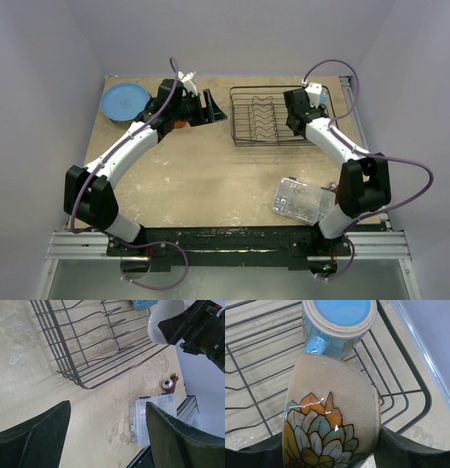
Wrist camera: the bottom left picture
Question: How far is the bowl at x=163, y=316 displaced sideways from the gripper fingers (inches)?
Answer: 4.7 in right or so.

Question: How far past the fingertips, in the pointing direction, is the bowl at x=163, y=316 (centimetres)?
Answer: Roughly 27.9 cm ahead of the tips.

